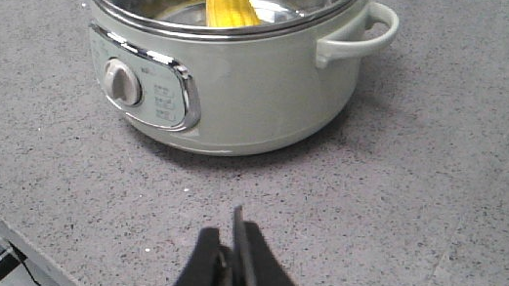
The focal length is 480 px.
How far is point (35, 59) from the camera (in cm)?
55.6
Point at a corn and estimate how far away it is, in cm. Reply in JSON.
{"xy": [228, 5], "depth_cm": 44.1}
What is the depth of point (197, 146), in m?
0.396
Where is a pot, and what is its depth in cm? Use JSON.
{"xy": [219, 91], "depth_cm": 35.3}
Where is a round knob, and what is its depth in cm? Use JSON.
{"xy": [121, 84], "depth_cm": 37.8}
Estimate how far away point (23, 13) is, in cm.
63.0
